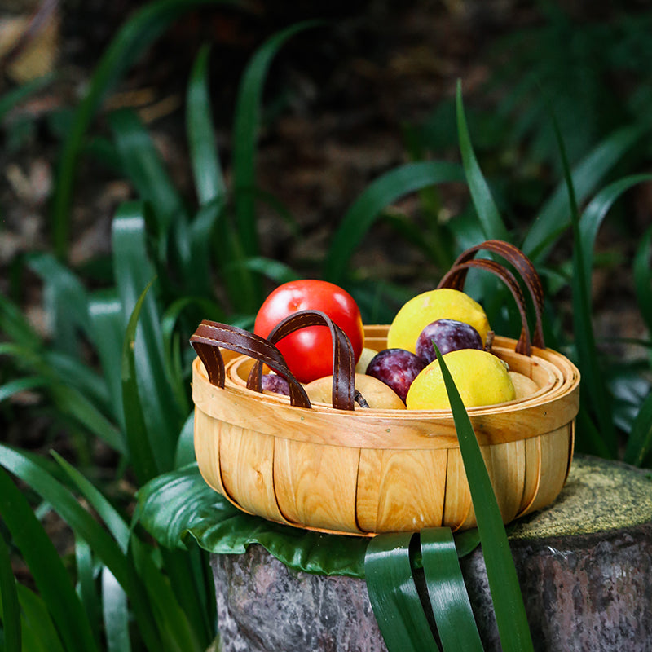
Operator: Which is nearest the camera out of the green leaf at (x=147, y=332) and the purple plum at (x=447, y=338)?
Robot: The purple plum
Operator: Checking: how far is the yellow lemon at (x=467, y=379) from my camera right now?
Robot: Roughly 725 millimeters
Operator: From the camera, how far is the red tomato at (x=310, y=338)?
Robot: Roughly 787 millimeters
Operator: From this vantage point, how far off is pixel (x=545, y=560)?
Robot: Roughly 729 millimeters
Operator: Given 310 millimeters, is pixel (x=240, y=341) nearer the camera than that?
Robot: No
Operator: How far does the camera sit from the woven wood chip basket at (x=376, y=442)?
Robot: Roughly 684 millimeters
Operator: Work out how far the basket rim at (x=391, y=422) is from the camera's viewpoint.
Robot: Roughly 680 millimeters
